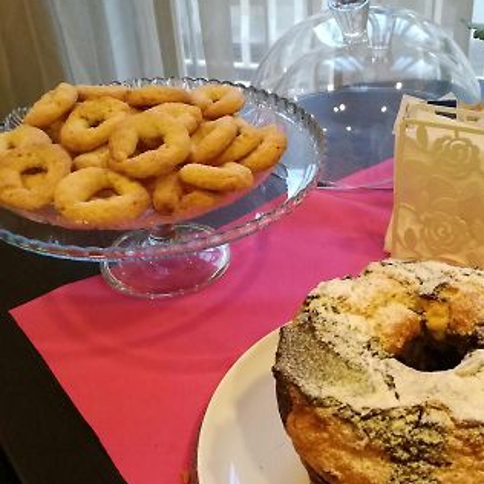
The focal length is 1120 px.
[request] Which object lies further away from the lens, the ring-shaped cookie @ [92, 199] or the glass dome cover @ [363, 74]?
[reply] glass dome cover
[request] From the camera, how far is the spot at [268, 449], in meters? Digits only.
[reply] 0.906
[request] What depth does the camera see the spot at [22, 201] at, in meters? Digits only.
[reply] 1.023
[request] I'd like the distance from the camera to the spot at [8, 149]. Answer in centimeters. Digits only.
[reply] 107.0
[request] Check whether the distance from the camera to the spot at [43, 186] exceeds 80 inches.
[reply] no
